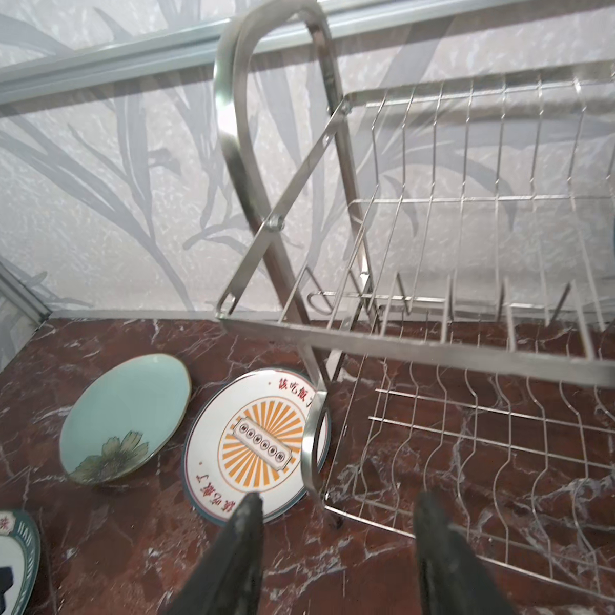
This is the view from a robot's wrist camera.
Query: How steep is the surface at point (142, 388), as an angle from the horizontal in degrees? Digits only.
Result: 10
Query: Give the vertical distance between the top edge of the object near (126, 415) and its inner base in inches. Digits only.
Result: 0.6
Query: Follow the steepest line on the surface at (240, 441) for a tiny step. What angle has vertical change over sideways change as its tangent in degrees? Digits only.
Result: 2
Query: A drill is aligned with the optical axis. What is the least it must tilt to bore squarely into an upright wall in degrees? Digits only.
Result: 43
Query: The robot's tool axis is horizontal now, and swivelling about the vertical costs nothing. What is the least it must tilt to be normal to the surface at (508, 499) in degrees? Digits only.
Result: 90
